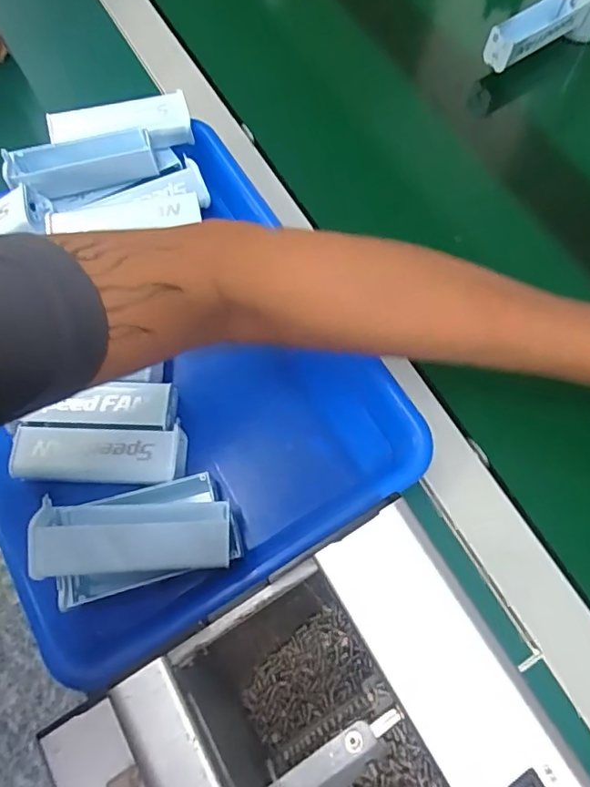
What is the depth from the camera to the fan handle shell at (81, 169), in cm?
39.0
